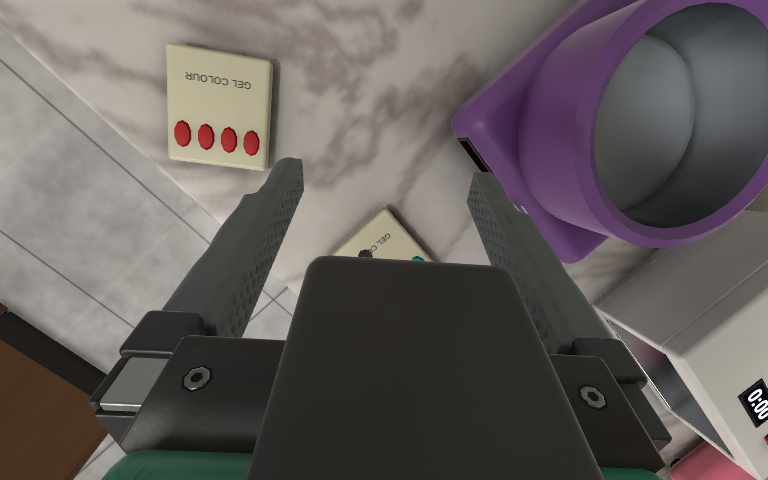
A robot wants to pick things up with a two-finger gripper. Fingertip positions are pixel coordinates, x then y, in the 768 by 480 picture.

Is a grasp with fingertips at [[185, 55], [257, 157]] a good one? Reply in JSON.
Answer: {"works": false, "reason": "too_narrow"}

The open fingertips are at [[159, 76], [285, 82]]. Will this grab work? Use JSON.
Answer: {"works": true}

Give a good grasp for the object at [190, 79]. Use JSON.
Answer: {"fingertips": [[158, 102], [284, 120]]}

